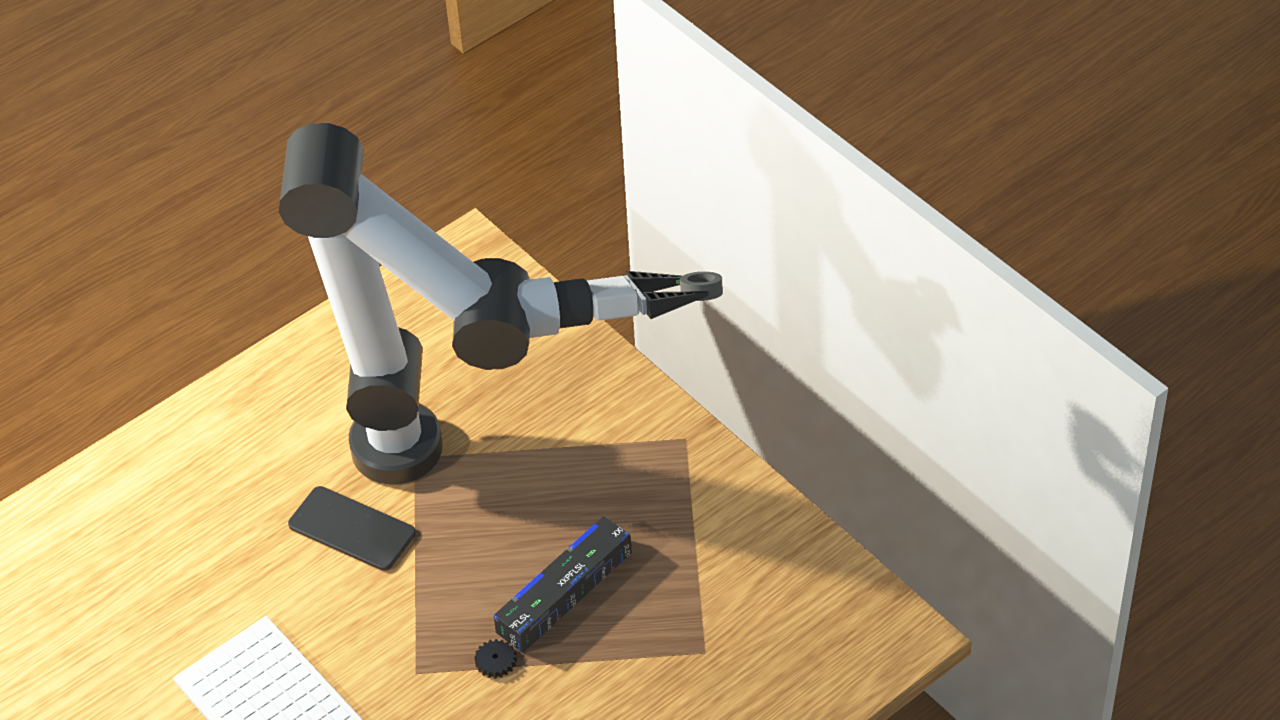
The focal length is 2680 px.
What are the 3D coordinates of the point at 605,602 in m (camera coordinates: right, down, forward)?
(-0.040, 0.282, 3.123)

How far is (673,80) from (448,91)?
4.208 feet

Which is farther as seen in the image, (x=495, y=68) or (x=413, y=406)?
(x=495, y=68)

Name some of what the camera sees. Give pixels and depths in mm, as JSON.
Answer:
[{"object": "gear", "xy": [495, 658], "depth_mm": 3077}, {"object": "phone", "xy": [352, 528], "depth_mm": 3197}]

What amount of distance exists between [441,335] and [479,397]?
0.381ft

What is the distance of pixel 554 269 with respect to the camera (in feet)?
14.515

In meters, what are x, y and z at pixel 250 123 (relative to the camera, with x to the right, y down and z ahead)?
(-0.678, -0.412, 4.676)

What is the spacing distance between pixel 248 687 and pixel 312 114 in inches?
71.98

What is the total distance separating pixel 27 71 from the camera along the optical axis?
4784 millimetres

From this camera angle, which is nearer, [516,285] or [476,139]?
[516,285]

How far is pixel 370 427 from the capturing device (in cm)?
317.5

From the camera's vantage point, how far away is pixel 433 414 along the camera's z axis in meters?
3.274

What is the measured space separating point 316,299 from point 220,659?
55.21 inches

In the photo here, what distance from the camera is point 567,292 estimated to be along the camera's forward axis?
9.825 ft

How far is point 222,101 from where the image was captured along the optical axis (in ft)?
15.467

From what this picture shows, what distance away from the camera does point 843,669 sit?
10.006 ft

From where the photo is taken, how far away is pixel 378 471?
10.589 ft
